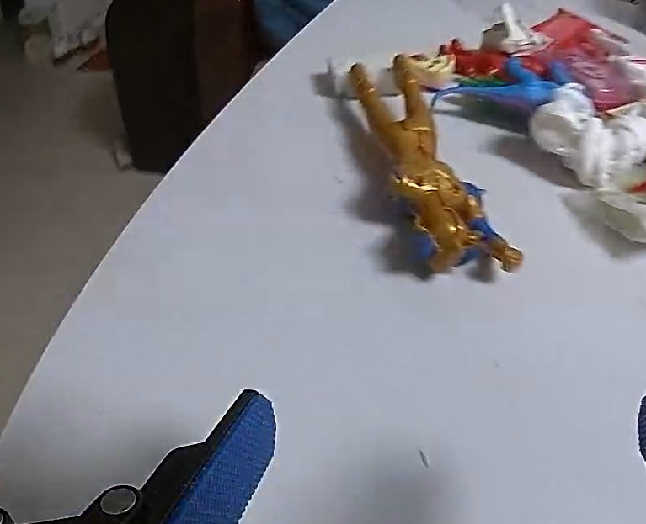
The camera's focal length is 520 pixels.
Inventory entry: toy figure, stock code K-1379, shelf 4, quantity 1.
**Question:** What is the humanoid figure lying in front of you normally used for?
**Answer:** It is normally used as a toy for play or display.

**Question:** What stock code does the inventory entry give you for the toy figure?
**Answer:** The stock code for the toy figure is K-1379.

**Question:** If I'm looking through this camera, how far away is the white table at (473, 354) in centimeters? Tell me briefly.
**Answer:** I'd say 19.7 cm.

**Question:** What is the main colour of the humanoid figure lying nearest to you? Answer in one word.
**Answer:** Gold

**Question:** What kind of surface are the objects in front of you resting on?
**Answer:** A white tabletop

